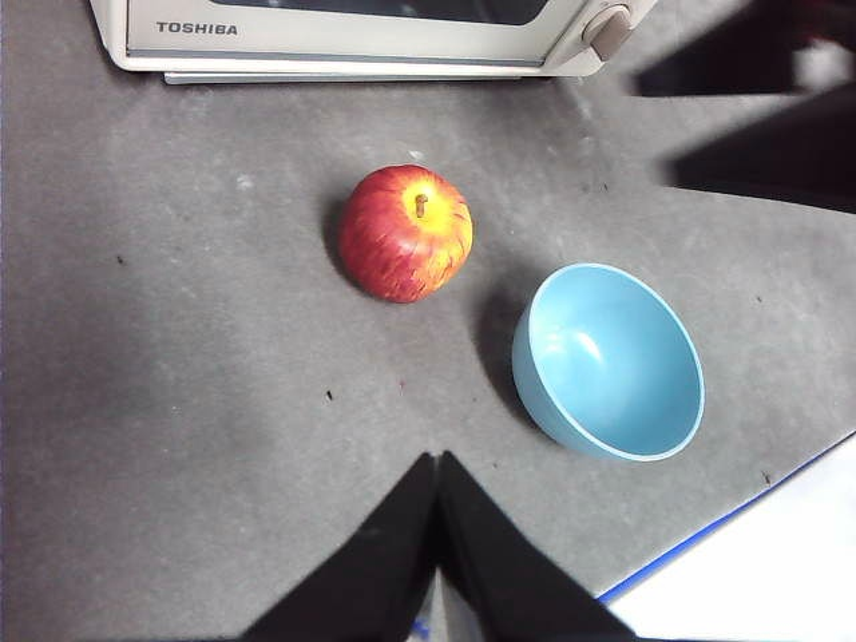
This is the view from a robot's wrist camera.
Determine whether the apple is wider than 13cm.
no
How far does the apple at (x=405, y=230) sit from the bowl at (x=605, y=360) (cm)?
17.4cm
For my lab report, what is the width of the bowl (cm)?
11.6cm
